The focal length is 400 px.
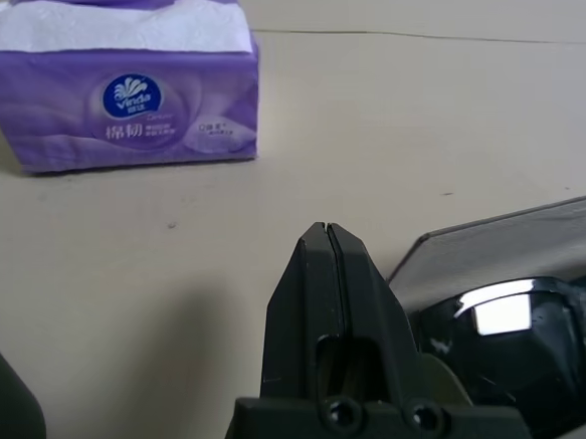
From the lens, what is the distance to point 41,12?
177 mm

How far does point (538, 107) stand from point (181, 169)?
0.269 meters

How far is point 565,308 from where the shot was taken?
0.452 feet

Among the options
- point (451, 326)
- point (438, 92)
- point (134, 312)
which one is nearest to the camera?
point (451, 326)

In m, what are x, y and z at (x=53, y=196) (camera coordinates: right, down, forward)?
(-0.120, -0.012, 0.196)

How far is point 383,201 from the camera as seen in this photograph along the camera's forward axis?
21.7 cm

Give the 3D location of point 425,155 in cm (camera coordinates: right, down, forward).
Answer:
(8.3, -4.0, 24.7)

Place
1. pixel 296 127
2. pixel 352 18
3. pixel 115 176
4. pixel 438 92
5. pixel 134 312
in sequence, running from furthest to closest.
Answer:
pixel 352 18 → pixel 438 92 → pixel 296 127 → pixel 115 176 → pixel 134 312

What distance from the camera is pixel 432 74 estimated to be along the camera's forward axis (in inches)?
12.50

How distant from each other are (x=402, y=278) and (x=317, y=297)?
0.061 meters

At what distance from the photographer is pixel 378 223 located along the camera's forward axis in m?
0.206

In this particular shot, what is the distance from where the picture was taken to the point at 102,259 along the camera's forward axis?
17.5cm

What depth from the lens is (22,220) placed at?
0.604 feet

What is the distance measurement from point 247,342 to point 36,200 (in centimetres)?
12.9

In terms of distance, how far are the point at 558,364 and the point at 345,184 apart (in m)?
0.128

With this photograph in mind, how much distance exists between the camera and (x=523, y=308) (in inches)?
5.26

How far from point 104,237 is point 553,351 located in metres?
0.188

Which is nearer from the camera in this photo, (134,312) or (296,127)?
(134,312)

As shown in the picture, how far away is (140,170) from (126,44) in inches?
2.63

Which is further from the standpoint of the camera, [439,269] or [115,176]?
[115,176]

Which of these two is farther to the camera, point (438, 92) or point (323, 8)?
point (323, 8)

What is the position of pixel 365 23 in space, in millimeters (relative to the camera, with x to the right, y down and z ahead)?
(68, -185, 370)

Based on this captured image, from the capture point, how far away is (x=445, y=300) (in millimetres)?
136
